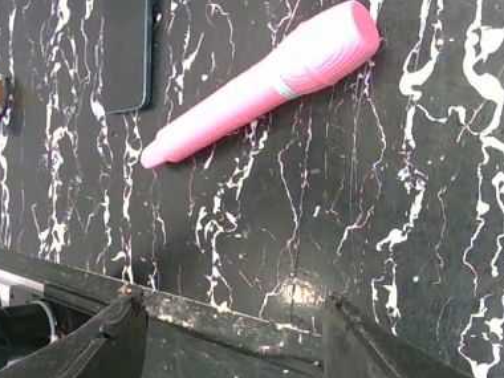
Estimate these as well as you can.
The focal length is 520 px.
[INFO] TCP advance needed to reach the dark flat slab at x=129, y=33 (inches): 15.8
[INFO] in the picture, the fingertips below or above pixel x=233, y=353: above
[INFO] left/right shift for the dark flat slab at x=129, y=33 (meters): left 0.107
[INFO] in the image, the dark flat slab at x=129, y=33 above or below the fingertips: above
